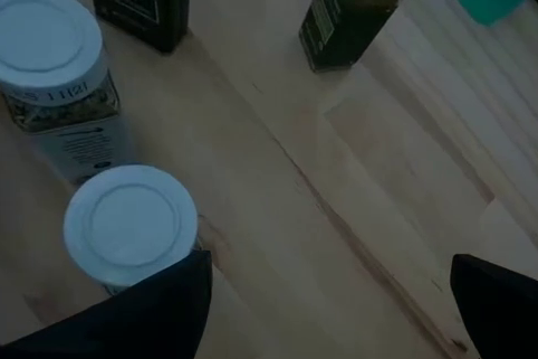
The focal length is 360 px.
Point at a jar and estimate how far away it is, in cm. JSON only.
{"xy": [31, 40], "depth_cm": 13.4}
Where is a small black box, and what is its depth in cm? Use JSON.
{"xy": [151, 18], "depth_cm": 23.6}
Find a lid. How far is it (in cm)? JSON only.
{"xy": [131, 213], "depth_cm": 13.1}
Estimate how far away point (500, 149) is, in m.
0.348
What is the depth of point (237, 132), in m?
0.267
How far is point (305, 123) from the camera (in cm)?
28.7
